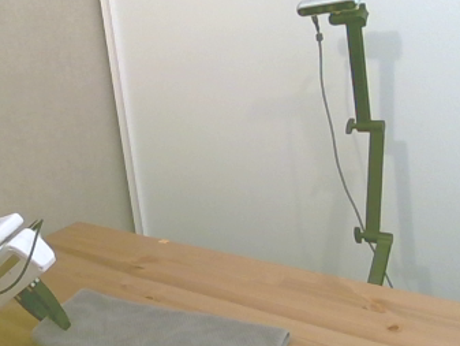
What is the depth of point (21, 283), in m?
0.883
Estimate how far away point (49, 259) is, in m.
0.853
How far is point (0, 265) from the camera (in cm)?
89.1
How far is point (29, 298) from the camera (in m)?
0.924
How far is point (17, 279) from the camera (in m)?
0.883
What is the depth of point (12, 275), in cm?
88.3
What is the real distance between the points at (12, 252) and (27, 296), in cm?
10.9
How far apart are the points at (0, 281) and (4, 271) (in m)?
0.029
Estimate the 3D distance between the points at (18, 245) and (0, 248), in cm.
3.4
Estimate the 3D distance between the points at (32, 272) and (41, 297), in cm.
5.7
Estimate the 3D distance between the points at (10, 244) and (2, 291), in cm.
13.1
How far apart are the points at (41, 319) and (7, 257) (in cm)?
13.0
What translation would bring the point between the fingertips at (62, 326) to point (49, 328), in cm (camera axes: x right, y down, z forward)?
-2.1, 0.5, 0.1
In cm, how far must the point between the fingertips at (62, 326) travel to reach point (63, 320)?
2.6
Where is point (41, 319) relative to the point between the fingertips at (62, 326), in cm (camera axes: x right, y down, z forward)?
-3.5, -1.2, 0.0
